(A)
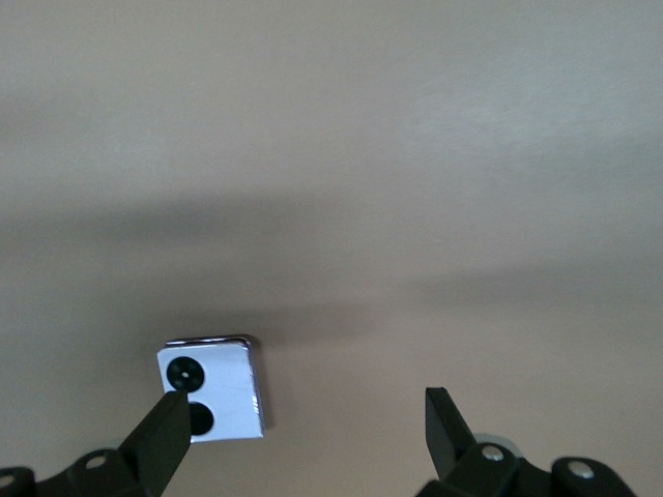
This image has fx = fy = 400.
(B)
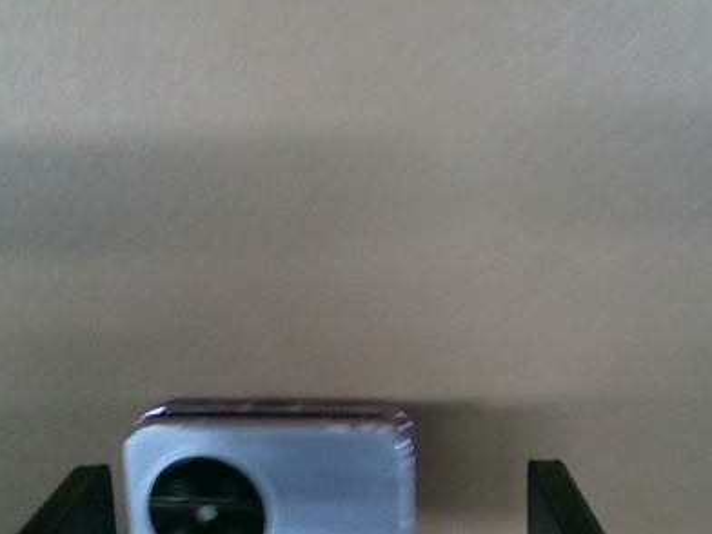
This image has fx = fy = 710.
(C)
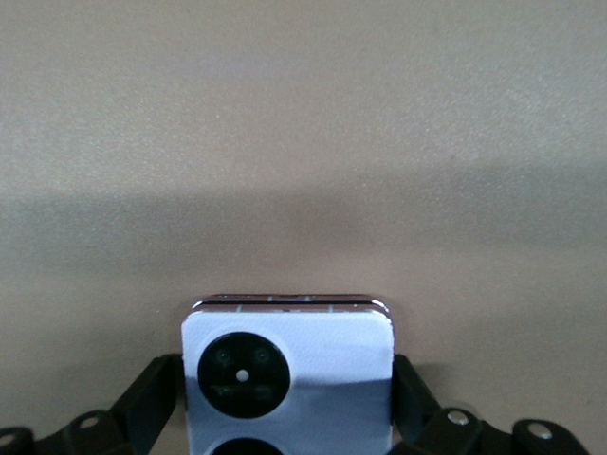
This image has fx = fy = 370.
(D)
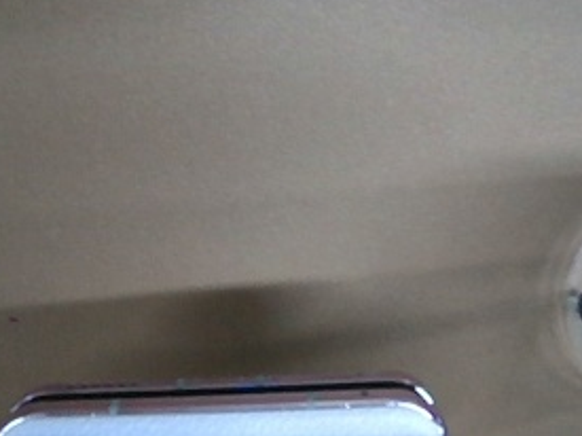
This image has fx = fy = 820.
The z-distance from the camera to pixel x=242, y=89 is 16.8 cm.
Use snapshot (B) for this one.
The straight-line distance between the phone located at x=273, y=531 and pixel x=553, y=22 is 13.9 cm.
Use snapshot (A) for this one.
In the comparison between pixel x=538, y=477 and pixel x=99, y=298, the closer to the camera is pixel x=538, y=477.
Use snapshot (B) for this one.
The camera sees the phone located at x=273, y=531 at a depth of 17.5 cm.
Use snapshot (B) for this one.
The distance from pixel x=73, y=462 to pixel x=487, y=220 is 13.0 cm.
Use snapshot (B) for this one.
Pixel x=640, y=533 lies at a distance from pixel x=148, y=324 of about 13.9 cm.
